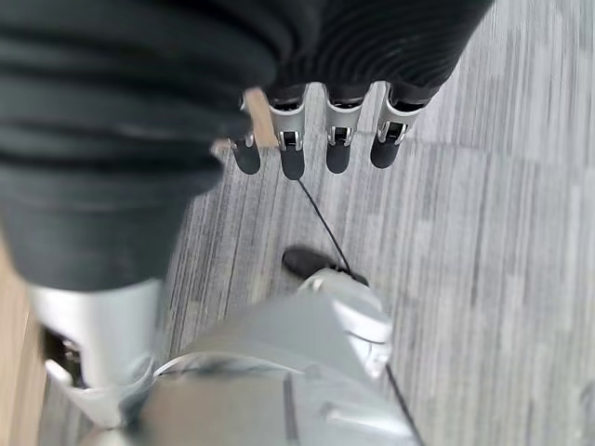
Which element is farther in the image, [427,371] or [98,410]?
[427,371]

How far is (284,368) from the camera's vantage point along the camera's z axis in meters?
0.176

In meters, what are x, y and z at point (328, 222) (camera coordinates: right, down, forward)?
(0.099, -0.031, 0.637)

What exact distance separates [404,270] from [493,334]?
0.213 meters

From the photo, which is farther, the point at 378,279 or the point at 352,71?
the point at 378,279

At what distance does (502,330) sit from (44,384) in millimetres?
906

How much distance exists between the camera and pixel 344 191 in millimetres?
641

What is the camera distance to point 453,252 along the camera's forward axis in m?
0.619

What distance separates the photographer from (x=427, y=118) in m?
0.649

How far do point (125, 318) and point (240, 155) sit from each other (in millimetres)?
118

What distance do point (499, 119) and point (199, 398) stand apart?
2.595ft

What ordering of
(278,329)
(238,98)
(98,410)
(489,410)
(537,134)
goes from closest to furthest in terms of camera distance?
(238,98), (98,410), (278,329), (489,410), (537,134)

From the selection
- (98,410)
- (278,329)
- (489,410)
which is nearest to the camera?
(98,410)

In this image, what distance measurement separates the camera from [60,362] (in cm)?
8.8

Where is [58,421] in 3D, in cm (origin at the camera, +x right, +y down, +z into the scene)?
(-46.8, 38.5, 61.0)

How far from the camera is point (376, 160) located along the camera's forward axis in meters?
0.176

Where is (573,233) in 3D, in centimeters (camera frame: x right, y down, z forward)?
(60.9, -0.6, 61.2)

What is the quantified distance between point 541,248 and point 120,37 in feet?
2.631

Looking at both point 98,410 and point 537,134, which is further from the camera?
point 537,134

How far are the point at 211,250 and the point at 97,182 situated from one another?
1.970 ft

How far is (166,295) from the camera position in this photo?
634mm

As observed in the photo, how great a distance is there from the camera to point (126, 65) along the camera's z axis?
0.154 feet

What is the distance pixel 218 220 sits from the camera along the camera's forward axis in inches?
25.43
